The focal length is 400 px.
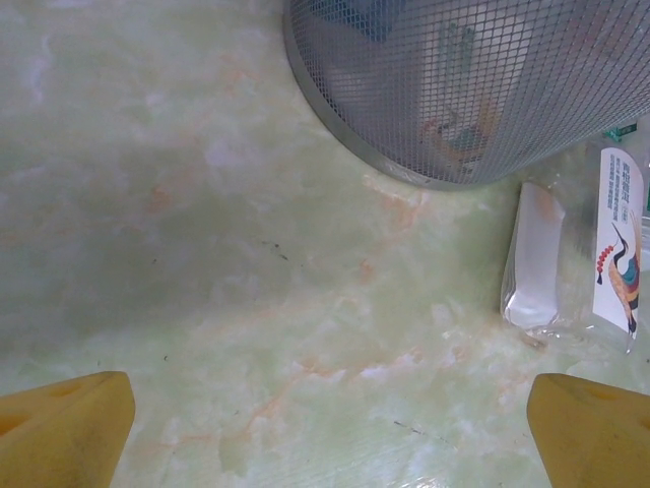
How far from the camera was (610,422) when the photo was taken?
0.068m

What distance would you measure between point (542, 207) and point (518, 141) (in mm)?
112

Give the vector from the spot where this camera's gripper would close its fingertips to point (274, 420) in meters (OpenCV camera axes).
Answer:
(-0.026, 0.059, 0.104)

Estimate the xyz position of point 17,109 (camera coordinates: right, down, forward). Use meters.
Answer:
(-0.152, -0.066, 0.195)

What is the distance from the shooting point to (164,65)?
0.747ft

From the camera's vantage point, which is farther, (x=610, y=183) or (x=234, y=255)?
(x=610, y=183)

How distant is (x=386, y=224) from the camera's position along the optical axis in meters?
0.252

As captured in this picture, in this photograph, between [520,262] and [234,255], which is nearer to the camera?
[234,255]

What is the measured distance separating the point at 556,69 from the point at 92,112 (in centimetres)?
22.2

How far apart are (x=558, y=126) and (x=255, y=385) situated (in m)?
0.199

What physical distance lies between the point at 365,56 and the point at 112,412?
192mm

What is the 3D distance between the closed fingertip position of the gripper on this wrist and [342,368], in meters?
0.129

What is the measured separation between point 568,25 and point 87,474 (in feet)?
0.661

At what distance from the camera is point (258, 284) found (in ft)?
0.704

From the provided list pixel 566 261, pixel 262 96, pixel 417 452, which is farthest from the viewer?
pixel 566 261

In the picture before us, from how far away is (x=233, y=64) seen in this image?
24.3cm

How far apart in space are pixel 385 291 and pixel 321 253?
45 mm

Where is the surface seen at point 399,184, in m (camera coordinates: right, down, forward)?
(0.049, -0.039, 0.263)

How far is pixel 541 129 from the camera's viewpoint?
199mm

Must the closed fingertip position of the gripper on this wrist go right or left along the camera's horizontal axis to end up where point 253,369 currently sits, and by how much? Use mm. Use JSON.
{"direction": "left", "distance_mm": 37}

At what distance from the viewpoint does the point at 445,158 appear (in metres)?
0.238

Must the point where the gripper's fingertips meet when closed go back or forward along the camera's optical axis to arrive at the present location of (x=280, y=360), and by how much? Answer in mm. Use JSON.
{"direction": "forward", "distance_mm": 113}

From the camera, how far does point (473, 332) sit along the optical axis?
0.830ft

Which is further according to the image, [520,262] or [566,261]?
[566,261]

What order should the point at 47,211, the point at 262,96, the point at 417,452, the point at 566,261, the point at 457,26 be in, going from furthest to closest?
the point at 566,261 > the point at 262,96 > the point at 417,452 > the point at 47,211 > the point at 457,26

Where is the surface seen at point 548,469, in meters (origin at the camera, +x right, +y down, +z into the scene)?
(0.049, 0.050, 0.087)

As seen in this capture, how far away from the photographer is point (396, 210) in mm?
257
